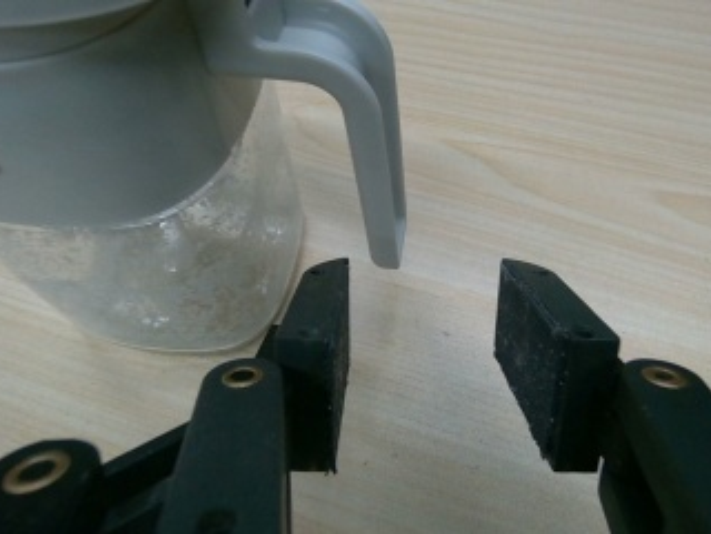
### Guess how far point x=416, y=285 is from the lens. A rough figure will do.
About 166mm

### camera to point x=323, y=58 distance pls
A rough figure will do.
About 90mm

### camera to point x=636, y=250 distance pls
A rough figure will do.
About 168mm

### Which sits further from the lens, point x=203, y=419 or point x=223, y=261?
Point x=223, y=261

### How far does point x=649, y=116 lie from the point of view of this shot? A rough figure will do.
About 207mm

